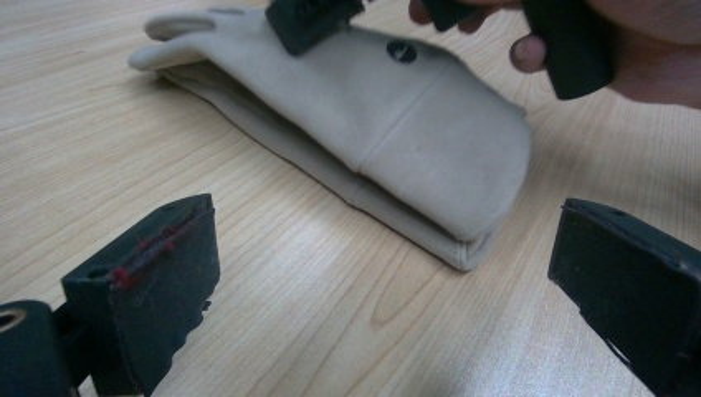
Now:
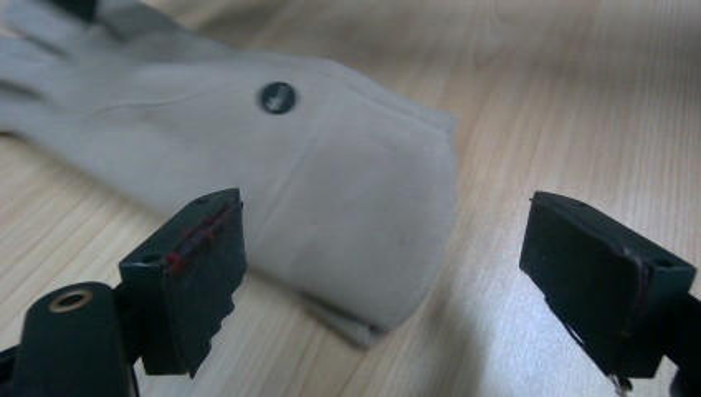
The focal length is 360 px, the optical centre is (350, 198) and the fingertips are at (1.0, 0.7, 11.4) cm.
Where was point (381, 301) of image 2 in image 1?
[465, 215]
